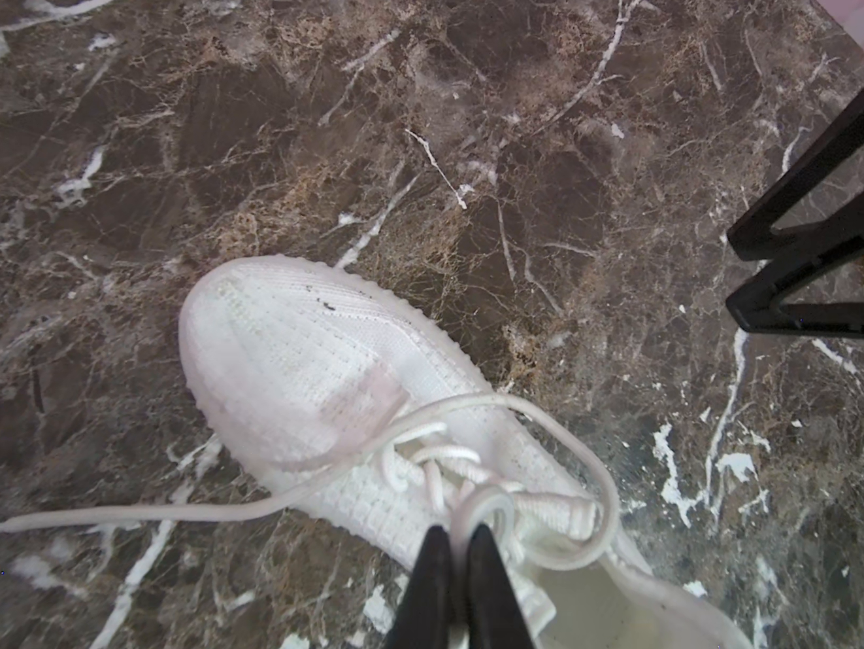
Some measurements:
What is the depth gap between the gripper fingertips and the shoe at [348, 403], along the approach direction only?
roughly 3.1 inches
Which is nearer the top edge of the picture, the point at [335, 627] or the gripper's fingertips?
the gripper's fingertips
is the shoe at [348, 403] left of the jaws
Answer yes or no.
yes
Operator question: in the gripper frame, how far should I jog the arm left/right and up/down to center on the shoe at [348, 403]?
left: 1.6 inches and down: 1.1 inches
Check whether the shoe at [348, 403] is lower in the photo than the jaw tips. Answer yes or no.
no
